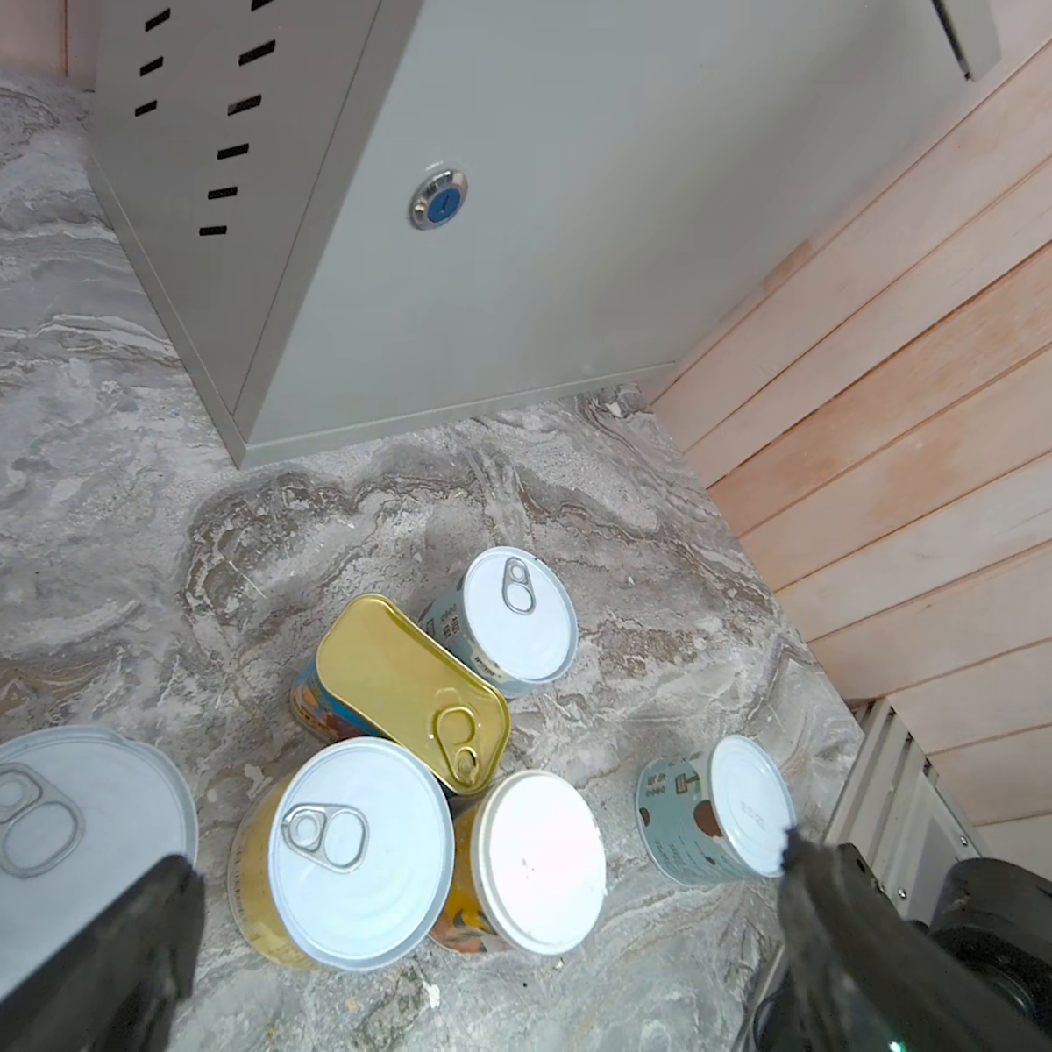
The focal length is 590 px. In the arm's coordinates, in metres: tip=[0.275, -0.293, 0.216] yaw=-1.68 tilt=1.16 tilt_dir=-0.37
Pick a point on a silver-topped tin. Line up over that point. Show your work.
Silver-topped tin: pixel (35, 847)
Spot straight below the gripper: (217, 954)
Offset right in the image ~ -0.069 m
Offset up in the image ~ 0.021 m
Image right, in the arm's axes = (cos(yaw), sin(yaw)) = (cos(-1.68), sin(-1.68)) = (-0.109, -0.994)
Image up, in the arm's axes = (-sin(yaw), cos(yaw)) = (0.994, -0.109)
Move = offset right * image right + offset up * image up = -0.069 * (-0.109, -0.994) + 0.021 * (0.994, -0.109) = (0.028, 0.066) m
New position = tip + move = (0.275, -0.293) + (0.028, 0.066) = (0.303, -0.227) m
Length of the move = sqrt(0.028**2 + 0.066**2) = 0.072 m
Lined up before the move (within 0.02 m)? 0.072 >= 0.02, so no
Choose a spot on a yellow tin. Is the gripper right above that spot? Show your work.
Yellow tin: pixel (339, 851)
Spot straight below the gripper: (217, 954)
Offset right in the image ~ 0.025 m
Offset up in the image ~ 0.028 m
Image right, in the arm's axes = (cos(yaw), sin(yaw)) = (cos(-1.68), sin(-1.68)) = (-0.109, -0.994)
Image up, in the arm's axes = (-sin(yaw), cos(yaw)) = (0.994, -0.109)
Move = offset right * image right + offset up * image up = 0.025 * (-0.109, -0.994) + 0.028 * (0.994, -0.109) = (0.025, -0.028) m
New position = tip + move = (0.275, -0.293) + (0.025, -0.028) = (0.300, -0.321) m
Length of the move = sqrt(0.025**2 + (-0.028)**2) = 0.038 m
Lined up (within 0.02 m)? 0.038 >= 0.02, so no
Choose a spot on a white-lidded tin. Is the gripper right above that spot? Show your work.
White-lidded tin: pixel (536, 860)
Spot straight below the gripper: (217, 954)
Offset right in the image ~ 0.106 m
Offset up in the image ~ 0.029 m
Image right, in the arm's axes = (cos(yaw), sin(yaw)) = (cos(-1.68), sin(-1.68)) = (-0.109, -0.994)
Image up, in the arm's axes = (-sin(yaw), cos(yaw)) = (0.994, -0.109)
Move = offset right * image right + offset up * image up = 0.106 * (-0.109, -0.994) + 0.029 * (0.994, -0.109) = (0.017, -0.109) m
New position = tip + move = (0.275, -0.293) + (0.017, -0.109) = (0.292, -0.402) m
Length of the move = sqrt(0.017**2 + (-0.109)**2) = 0.110 m
Lined up (within 0.02 m)? 0.110 >= 0.02, so no
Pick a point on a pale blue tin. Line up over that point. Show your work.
Pale blue tin: pixel (513, 619)
Spot straight below the gripper: (217, 954)
Offset right in the image ~ 0.105 m
Offset up in the image ~ 0.140 m
Image right, in the arm's axes = (cos(yaw), sin(yaw)) = (cos(-1.68), sin(-1.68)) = (-0.109, -0.994)
Image up, in the arm's axes = (-sin(yaw), cos(yaw)) = (0.994, -0.109)
Move = offset right * image right + offset up * image up = 0.105 * (-0.109, -0.994) + 0.140 * (0.994, -0.109) = (0.128, -0.120) m
New position = tip + move = (0.275, -0.293) + (0.128, -0.120) = (0.403, -0.413) m
Length of the move = sqrt(0.128**2 + (-0.120)**2) = 0.175 m
Lined up before the move (within 0.02 m)? 0.175 >= 0.02, so no
